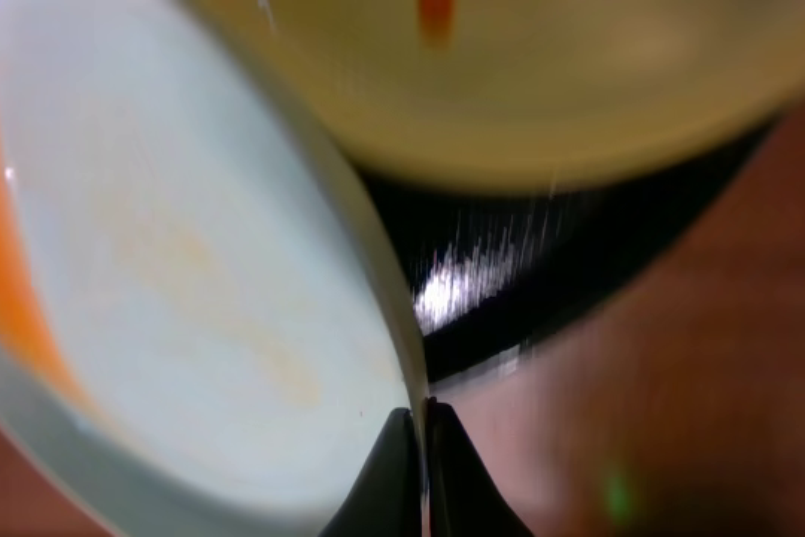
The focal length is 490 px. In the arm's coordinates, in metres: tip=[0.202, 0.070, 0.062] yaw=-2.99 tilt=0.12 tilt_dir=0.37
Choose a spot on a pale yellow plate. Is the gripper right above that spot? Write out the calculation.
Pale yellow plate: pixel (570, 91)
Spot straight below the gripper: (436, 276)
Offset right in the image ≈ 0.034 m
Offset up in the image ≈ 0.059 m
Image right, in the arm's axes = (cos(yaw), sin(yaw)) = (cos(-2.99), sin(-2.99)) = (-0.989, -0.151)
Image up, in the arm's axes = (-sin(yaw), cos(yaw)) = (0.151, -0.989)
Move = offset right · image right + offset up · image up = 0.034 · (-0.989, -0.151) + 0.059 · (0.151, -0.989) = (-0.025, -0.063) m
New position = tip + move = (0.202, 0.070) + (-0.025, -0.063) = (0.177, 0.007) m
Distance to move = √((-0.025)² + (-0.063)²) = 0.068 m
Lined up (within 0.02 m)? 0.068 ≥ 0.02, so no
